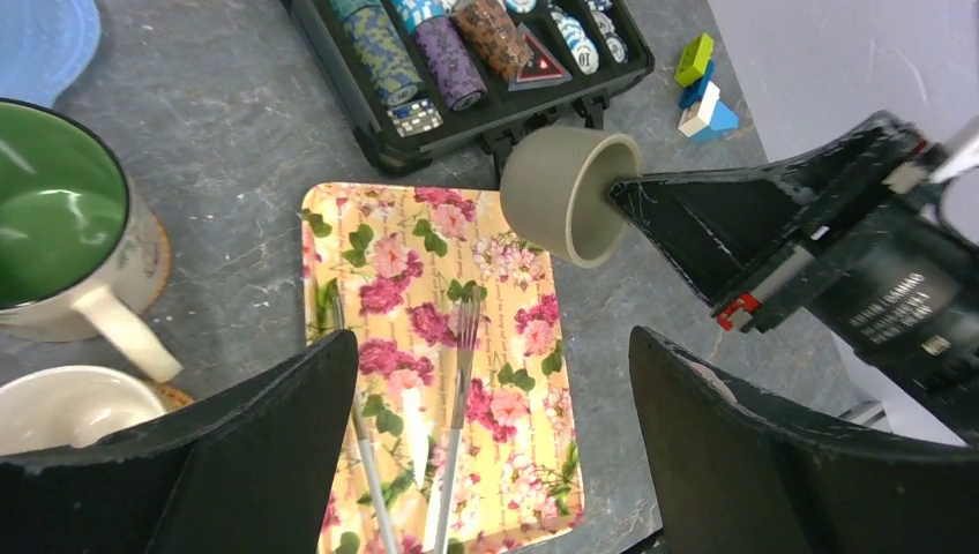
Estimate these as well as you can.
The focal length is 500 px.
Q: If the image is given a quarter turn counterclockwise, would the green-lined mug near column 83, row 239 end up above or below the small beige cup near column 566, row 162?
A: Below
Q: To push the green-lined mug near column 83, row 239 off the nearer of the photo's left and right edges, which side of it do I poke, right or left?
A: Right
